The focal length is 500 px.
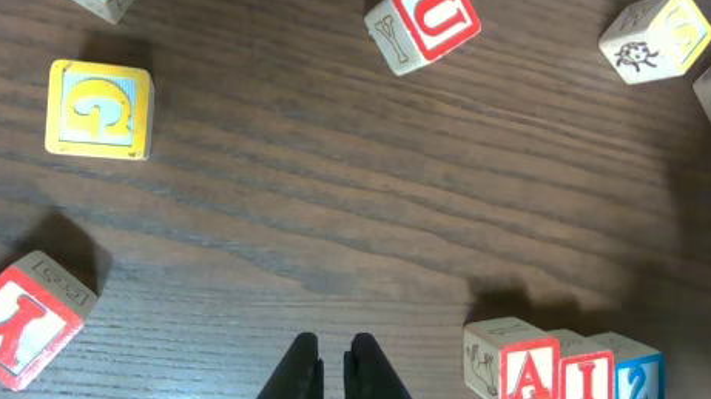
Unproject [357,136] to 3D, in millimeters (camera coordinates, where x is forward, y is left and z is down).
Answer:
(218, 0, -28)

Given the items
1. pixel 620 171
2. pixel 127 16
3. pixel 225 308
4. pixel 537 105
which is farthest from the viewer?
pixel 620 171

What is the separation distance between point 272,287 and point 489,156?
4.64 inches

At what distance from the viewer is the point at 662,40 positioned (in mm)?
232

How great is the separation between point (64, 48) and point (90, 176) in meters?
0.048

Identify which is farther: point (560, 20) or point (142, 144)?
point (560, 20)

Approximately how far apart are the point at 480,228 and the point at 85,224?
17.1 centimetres

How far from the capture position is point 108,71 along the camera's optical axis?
0.157 metres

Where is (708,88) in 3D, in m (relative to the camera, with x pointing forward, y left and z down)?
(0.273, -0.188, -0.059)

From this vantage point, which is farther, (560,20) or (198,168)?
(560,20)

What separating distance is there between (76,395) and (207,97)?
0.414 ft

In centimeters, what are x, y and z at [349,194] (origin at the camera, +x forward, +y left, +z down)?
(21.9, 0.3, -0.2)

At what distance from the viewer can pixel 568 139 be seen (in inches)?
10.05

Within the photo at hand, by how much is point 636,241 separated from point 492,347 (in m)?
0.114

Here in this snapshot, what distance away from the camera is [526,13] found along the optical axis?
24.2 centimetres

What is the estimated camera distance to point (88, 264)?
0.611ft

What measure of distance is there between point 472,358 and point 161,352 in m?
0.137

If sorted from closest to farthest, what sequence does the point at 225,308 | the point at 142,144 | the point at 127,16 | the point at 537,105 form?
the point at 142,144 < the point at 127,16 < the point at 225,308 < the point at 537,105

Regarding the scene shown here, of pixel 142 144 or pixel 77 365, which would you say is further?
pixel 77 365

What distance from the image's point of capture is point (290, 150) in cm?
20.9

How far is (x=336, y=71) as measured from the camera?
0.213 m

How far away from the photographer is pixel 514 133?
24.4cm

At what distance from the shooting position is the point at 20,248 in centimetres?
17.8
